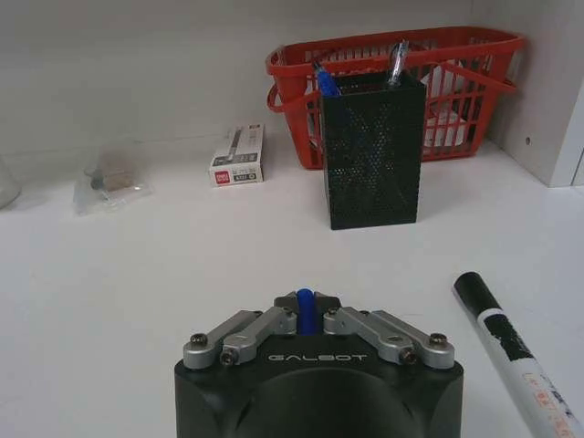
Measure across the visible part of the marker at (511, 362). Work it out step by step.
Real span: about 1.8 cm
Edge pixels: (499, 371), (529, 351)
Span in pixels = sqrt((529 - 499)^2 + (371 - 351)^2) = 36 px
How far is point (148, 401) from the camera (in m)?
0.182
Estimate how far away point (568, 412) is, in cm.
14.7
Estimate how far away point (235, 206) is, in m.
0.347
